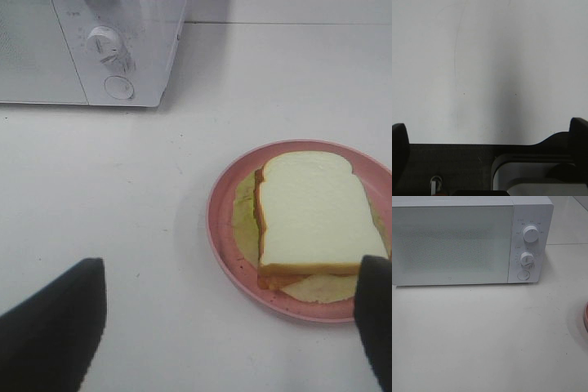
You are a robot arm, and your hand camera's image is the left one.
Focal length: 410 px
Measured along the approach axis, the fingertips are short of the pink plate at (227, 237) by 26.1 cm.
